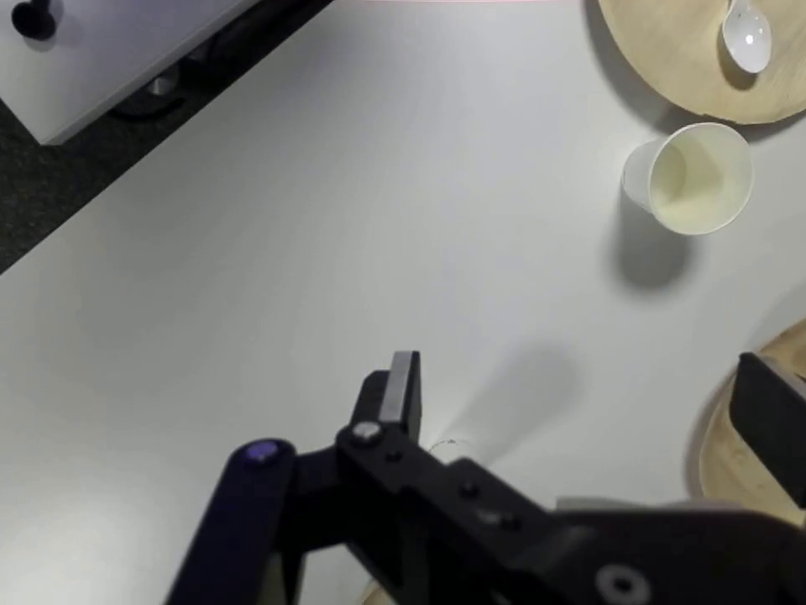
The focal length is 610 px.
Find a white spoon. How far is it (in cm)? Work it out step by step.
Location: (746, 38)
Endpoints: (722, 37), (771, 37)
Size in the image = 771 - 722 = 49 px
Physical size ≈ 3.9 cm
Depth = focal length · physical size / size in the image = 610 · 3.9 / 49 = 48.6 cm
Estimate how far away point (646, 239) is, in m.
0.525
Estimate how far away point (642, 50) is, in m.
0.471
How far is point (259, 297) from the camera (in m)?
0.506
